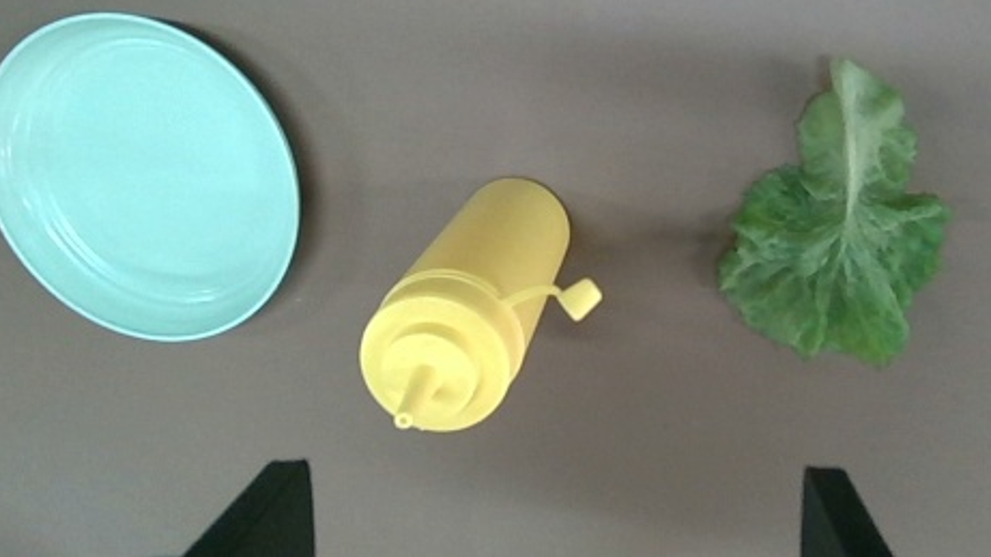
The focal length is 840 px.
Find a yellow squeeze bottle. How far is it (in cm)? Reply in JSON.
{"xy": [446, 343], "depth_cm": 31.9}
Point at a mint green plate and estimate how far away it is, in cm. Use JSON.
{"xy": [134, 160], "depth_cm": 49.8}
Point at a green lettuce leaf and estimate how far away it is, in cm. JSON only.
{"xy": [822, 272], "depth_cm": 45.7}
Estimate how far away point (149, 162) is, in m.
0.498
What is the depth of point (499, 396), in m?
0.335
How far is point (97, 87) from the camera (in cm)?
48.4
